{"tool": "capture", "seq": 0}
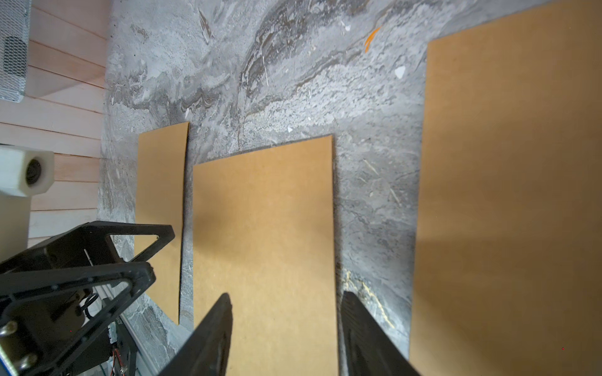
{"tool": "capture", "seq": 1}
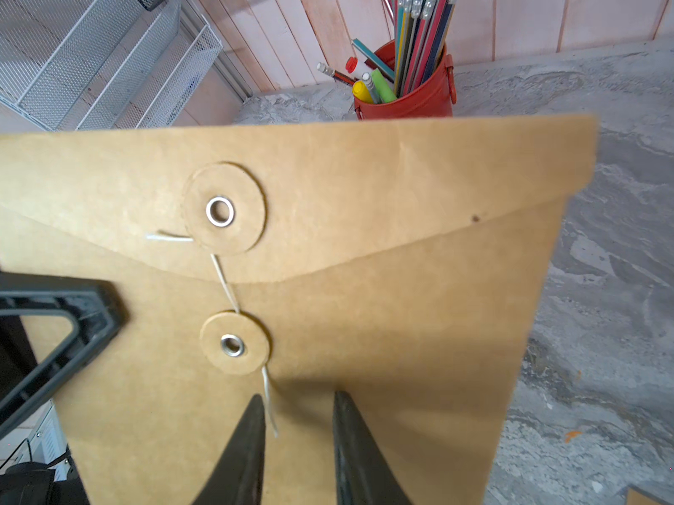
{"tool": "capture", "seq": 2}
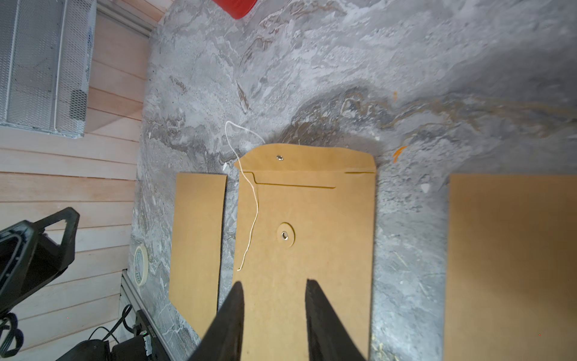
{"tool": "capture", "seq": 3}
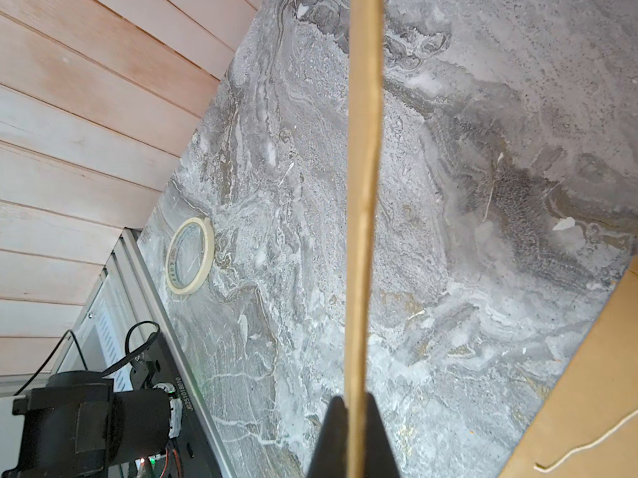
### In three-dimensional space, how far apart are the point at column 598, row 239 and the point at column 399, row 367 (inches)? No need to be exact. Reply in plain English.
6 inches or so.

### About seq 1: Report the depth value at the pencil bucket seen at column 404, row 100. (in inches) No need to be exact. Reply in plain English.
The depth is 11 inches.

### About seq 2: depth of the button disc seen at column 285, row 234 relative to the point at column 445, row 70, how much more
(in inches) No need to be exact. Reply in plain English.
Estimated 3 inches.

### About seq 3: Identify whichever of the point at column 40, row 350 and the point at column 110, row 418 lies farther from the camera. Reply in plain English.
The point at column 40, row 350 is further away.

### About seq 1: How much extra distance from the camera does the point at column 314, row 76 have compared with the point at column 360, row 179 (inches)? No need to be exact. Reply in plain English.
The point at column 314, row 76 is farther by 20 inches.

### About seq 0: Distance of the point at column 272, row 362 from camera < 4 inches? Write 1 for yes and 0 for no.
0

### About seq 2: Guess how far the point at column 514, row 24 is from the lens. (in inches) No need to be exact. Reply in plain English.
Roughly 5 inches.

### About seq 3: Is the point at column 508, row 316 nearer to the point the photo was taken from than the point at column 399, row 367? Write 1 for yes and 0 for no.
1

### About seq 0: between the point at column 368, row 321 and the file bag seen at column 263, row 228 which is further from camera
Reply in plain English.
The file bag seen at column 263, row 228, I'd say.

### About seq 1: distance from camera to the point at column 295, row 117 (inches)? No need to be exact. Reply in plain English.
22 inches.

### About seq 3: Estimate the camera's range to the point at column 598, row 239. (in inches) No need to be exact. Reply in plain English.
Close to 8 inches.

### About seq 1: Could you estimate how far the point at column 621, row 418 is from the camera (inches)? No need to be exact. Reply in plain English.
Roughly 9 inches from the viewpoint.

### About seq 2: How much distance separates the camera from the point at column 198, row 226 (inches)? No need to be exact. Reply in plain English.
13 inches or so.

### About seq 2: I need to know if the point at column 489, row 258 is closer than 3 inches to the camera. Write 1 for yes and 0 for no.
0

